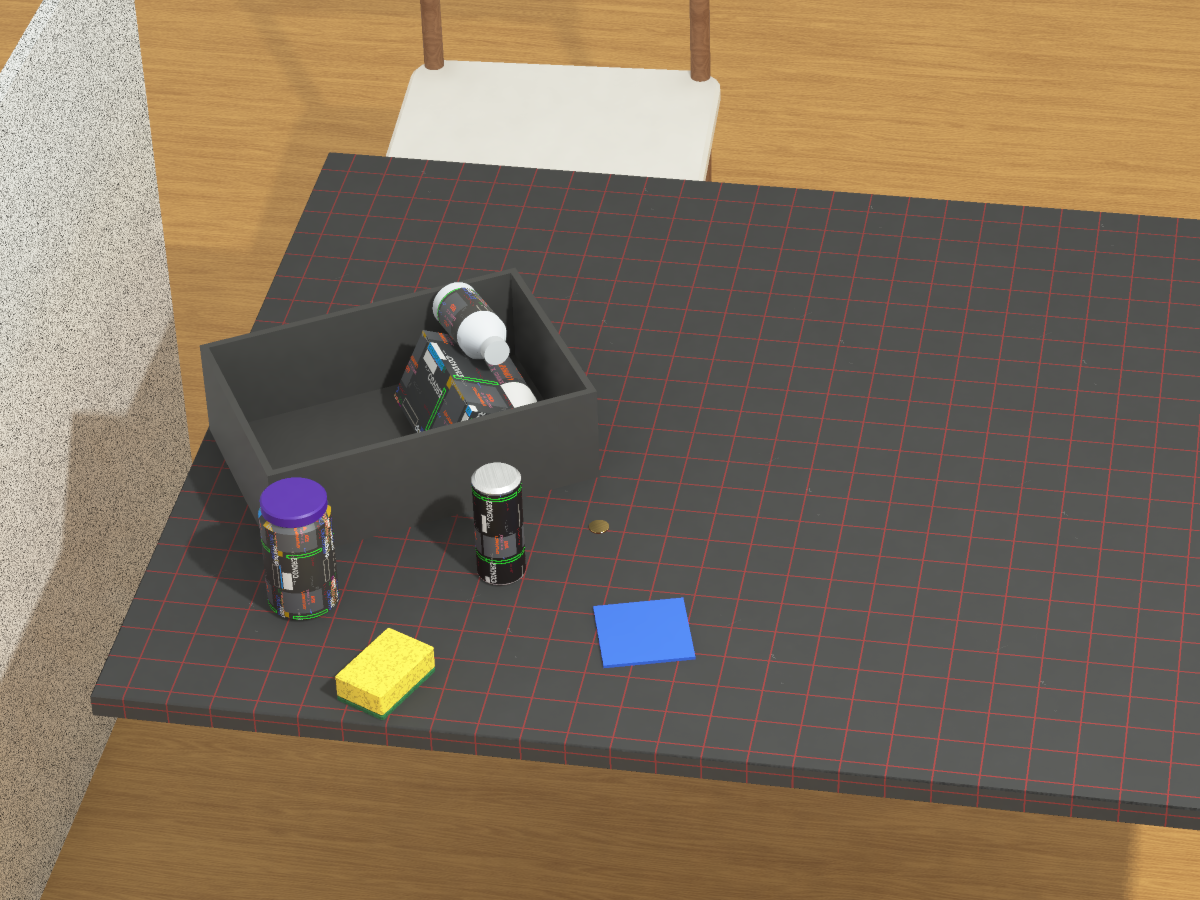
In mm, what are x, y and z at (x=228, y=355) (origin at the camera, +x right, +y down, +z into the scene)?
(-420, -107, 4064)

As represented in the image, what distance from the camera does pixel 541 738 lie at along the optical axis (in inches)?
145.46

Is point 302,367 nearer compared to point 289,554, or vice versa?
point 289,554

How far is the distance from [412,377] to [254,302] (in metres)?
1.41

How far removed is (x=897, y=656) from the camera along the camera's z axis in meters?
3.78

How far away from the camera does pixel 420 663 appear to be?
12.297 ft

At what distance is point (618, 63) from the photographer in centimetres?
595.7

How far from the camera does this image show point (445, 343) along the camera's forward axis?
4.07m

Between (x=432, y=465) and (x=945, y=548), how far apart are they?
0.57m

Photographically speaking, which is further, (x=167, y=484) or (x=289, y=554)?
(x=167, y=484)

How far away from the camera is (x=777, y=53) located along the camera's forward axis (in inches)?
234.92

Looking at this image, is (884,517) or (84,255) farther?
(84,255)

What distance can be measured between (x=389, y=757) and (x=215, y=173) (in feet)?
4.66

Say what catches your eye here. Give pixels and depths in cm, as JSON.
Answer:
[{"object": "can", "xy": [498, 523], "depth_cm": 383.2}, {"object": "sponge", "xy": [385, 673], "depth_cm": 372.9}]

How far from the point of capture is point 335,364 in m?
4.13

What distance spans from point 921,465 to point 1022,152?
1774mm

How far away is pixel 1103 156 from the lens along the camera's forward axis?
5.69m

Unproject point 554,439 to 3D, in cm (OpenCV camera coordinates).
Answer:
(-5.0, -1.2, 397.9)
